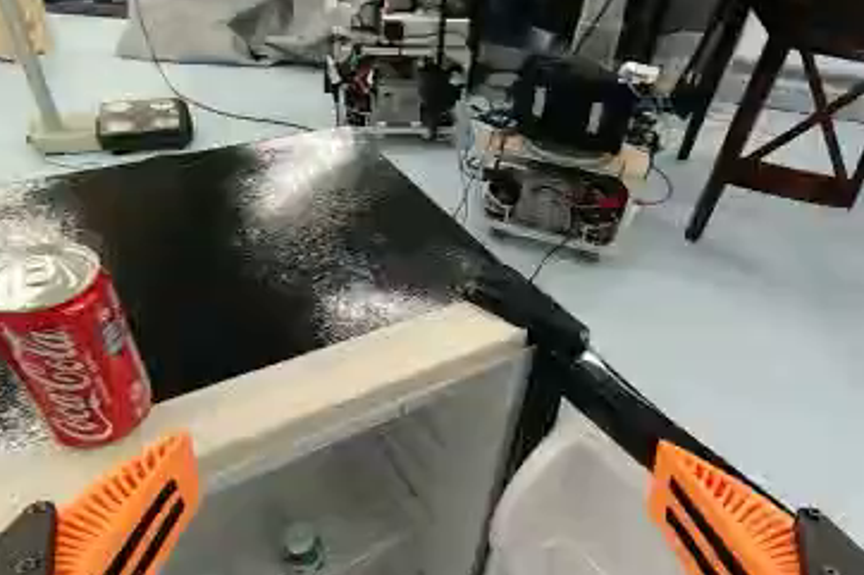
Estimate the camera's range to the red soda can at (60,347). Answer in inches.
10.7
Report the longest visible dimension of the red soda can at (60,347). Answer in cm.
11.2
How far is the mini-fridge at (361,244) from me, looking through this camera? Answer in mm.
488
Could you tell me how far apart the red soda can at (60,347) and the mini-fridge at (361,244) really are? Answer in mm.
259
